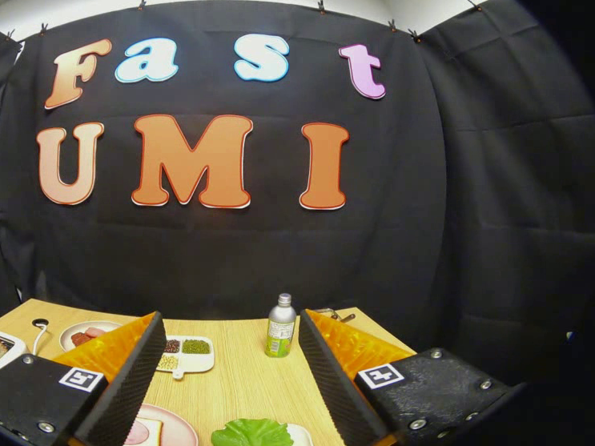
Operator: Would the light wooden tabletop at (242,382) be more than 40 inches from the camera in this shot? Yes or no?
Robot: No.
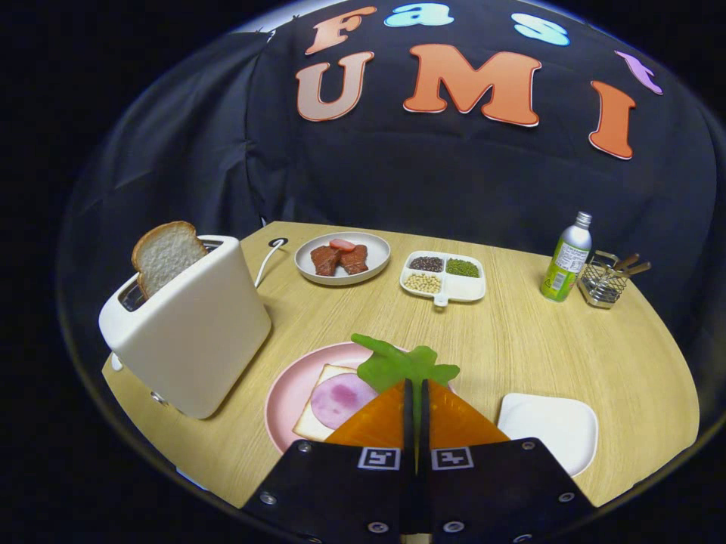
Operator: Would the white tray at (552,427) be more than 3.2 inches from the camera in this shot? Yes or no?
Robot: Yes.
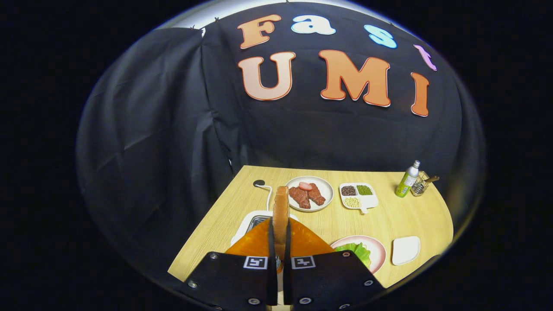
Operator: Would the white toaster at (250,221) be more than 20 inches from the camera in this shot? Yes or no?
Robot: No.
